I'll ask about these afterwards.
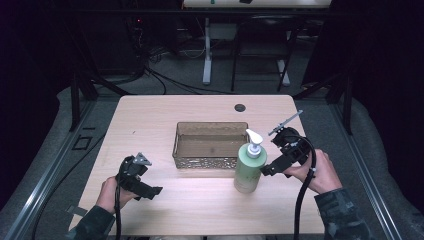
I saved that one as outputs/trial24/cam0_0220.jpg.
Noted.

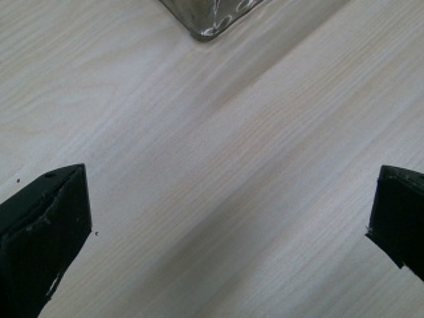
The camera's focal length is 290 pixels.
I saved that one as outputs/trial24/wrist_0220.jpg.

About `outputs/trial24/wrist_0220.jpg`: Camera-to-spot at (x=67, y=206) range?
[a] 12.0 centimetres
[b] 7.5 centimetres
[b]
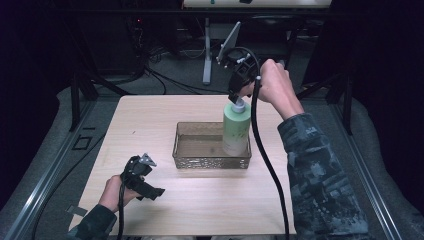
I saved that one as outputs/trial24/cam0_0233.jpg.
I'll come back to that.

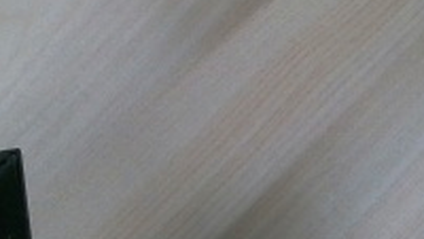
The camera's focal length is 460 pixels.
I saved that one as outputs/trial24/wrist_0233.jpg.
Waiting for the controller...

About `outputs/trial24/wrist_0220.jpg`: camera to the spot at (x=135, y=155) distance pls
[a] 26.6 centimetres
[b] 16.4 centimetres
[b]
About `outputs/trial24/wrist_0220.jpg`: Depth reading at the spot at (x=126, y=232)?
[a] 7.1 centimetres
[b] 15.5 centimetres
[b]
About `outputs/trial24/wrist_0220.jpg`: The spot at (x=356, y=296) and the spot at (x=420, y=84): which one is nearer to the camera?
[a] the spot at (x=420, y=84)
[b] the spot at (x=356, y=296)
[b]
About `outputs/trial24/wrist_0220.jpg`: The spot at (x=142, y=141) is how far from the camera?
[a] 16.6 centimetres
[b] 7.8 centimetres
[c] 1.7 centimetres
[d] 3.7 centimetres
[a]
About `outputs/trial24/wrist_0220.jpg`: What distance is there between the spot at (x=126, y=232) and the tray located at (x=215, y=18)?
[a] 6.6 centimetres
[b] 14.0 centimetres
[b]
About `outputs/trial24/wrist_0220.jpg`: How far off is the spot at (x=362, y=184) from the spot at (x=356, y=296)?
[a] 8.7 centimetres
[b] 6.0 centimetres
[b]
